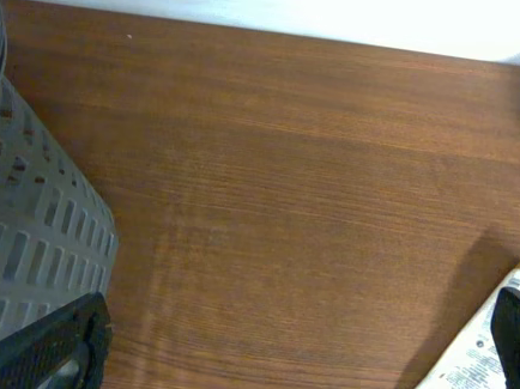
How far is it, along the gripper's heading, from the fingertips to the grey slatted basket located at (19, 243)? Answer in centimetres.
11.3cm.
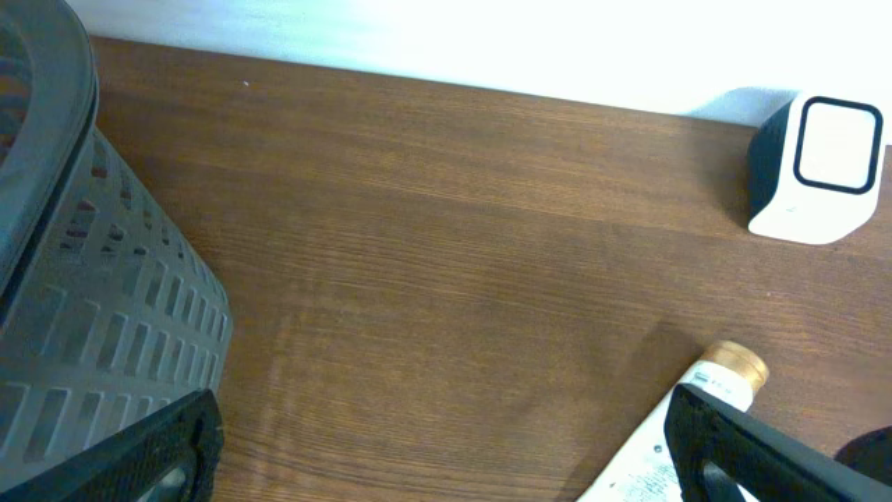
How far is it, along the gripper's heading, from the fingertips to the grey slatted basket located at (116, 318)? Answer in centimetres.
11.3cm.
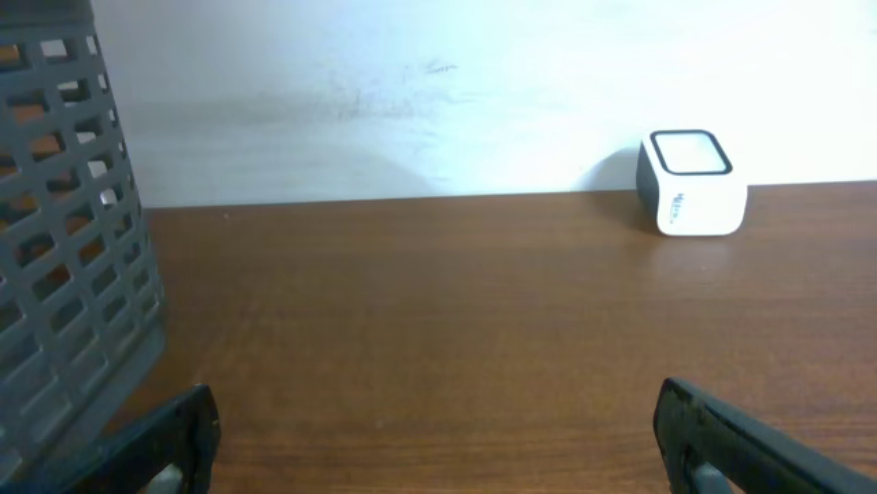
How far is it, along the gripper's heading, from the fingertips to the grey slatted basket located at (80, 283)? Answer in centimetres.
16.9cm.
